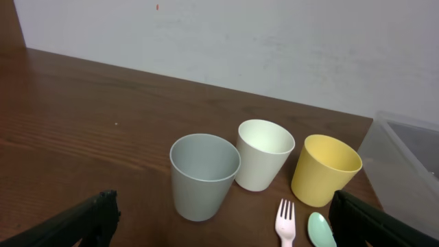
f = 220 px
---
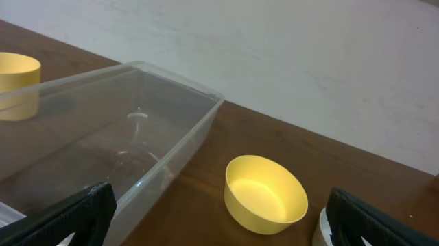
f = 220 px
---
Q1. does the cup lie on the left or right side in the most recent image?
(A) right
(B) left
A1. (B)

